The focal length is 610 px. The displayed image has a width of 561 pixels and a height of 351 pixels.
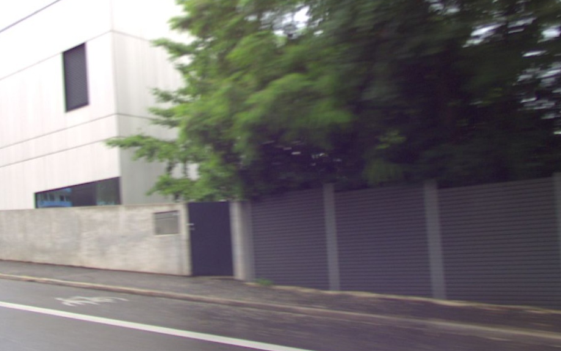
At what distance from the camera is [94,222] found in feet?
46.4

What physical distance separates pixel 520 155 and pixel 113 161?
10.9 metres

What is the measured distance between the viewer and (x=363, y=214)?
33.5ft

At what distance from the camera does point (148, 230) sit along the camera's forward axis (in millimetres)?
12980

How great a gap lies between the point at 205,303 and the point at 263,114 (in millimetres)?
3183

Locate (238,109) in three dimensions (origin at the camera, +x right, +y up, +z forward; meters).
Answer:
(-0.65, 0.97, 9.32)

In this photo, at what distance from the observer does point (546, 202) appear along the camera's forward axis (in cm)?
859

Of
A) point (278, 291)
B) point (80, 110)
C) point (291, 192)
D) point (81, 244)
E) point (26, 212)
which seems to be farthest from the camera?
point (80, 110)

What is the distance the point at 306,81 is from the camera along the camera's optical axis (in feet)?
28.7

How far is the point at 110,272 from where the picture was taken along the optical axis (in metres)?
13.6

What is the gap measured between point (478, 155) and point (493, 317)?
8.56 feet

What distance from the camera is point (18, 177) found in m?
19.1

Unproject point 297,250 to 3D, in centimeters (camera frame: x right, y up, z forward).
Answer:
(30, -130, 1091)

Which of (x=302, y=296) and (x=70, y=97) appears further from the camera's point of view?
(x=70, y=97)

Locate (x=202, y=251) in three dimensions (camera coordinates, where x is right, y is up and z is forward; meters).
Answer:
(-1.56, -1.47, 12.01)

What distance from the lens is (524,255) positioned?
28.6 ft

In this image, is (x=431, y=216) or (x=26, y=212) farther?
(x=26, y=212)

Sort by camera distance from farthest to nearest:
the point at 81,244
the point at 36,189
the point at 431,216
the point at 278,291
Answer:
the point at 36,189, the point at 81,244, the point at 278,291, the point at 431,216

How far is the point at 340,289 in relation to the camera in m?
10.4

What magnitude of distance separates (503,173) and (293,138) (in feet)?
12.0

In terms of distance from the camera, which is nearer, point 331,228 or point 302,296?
point 302,296

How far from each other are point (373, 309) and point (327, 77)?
131 inches

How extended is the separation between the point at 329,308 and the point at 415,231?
1947 millimetres
